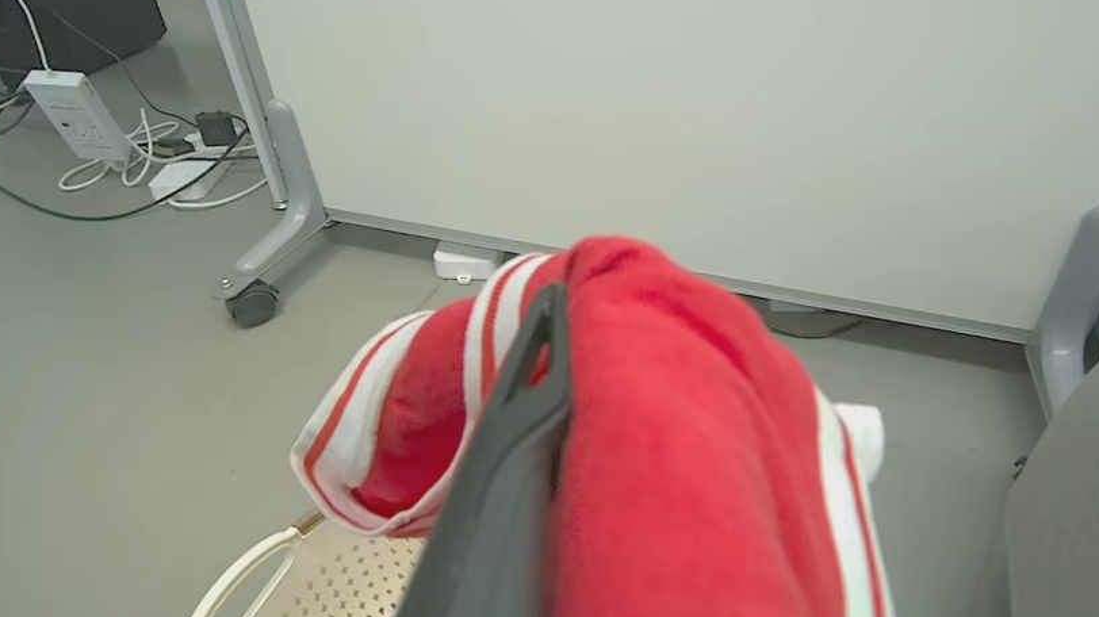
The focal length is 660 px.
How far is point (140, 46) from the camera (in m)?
1.833
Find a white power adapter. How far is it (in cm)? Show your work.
Position in the image: (61, 89)
Edge pixels: (46, 71), (118, 164)
Size in the image = sqrt((118 - 46)^2 + (164 - 71)^2) = 118 px
Actual size: about 20.1 cm
Depth = focal length * actual size / size in the image = 660 * 20.1 / 118 = 112.4 cm
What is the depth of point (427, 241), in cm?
101.2
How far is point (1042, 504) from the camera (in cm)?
42.0
